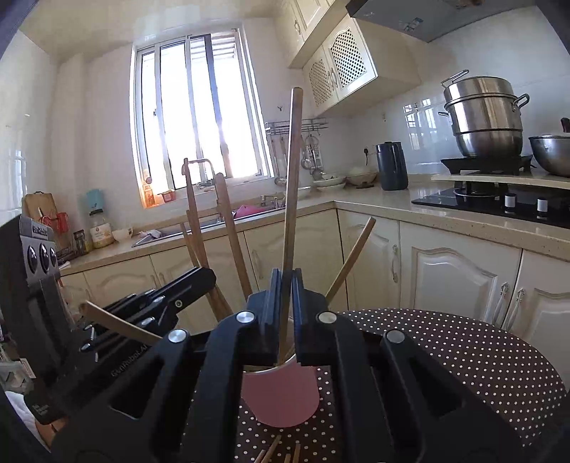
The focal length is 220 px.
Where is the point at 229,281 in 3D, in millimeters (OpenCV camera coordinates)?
(-239, 263, 890)

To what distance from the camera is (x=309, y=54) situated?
1.180m

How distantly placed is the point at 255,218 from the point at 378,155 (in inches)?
25.44

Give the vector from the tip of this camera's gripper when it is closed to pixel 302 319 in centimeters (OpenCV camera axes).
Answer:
(0.5, 0.0, -5.5)

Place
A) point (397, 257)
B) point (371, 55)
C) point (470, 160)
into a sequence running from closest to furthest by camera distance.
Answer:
point (470, 160)
point (397, 257)
point (371, 55)

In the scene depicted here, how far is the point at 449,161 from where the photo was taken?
1.641 feet

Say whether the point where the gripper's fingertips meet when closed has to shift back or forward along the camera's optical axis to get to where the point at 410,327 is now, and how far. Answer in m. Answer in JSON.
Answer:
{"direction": "forward", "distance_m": 0.125}

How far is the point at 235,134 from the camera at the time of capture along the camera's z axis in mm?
1466

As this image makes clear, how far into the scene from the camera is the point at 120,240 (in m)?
1.073

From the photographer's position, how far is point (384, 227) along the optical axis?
681 millimetres

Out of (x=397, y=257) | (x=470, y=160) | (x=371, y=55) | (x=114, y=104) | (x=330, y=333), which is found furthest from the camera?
(x=114, y=104)

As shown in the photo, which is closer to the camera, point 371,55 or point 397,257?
point 397,257

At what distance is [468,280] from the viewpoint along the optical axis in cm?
37.6

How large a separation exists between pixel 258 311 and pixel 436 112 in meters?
1.239

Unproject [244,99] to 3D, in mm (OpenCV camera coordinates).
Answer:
(-308, -889, 1441)

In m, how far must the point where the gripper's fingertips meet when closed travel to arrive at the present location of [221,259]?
0.798

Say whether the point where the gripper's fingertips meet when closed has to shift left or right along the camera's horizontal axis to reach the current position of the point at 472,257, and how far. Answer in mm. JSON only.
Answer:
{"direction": "right", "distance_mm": 425}

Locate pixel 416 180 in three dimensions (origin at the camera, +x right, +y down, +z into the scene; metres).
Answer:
(0.749, -0.227, 1.089)

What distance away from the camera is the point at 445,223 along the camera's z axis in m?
0.425

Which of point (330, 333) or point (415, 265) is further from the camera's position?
point (415, 265)

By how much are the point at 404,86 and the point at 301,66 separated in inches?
32.93

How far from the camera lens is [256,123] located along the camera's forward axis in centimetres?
144.4

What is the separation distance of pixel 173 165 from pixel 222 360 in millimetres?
1577

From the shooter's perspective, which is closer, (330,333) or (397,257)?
(330,333)

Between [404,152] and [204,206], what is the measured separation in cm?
130.4

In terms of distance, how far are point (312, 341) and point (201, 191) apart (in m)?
1.417

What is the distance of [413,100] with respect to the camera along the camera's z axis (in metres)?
0.947
